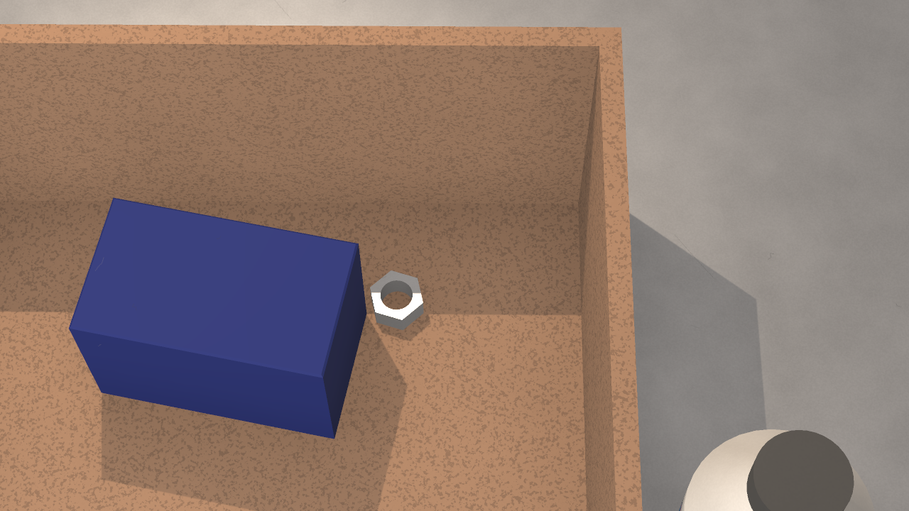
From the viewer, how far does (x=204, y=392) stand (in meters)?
0.63

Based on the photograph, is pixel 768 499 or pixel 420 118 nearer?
pixel 768 499

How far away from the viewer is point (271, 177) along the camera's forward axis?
678 millimetres

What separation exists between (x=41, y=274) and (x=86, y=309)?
0.09 meters

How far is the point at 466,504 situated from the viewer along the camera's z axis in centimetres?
63.9

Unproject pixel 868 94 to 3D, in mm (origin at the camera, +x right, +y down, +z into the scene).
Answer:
(178, -69, 724)

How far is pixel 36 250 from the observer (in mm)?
688

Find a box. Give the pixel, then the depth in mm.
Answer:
[221,316], 605 mm

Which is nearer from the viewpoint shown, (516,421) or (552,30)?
(552,30)

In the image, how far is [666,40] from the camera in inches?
28.98

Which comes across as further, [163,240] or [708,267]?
[708,267]

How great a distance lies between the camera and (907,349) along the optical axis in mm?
671

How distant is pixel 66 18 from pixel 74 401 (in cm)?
18.3

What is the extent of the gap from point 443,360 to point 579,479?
0.07m

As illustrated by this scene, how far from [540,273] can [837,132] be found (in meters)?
0.14

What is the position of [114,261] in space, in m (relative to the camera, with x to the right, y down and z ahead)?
(-0.124, 0.002, 0.615)

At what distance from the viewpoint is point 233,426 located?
65.3cm

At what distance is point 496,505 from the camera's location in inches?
25.16
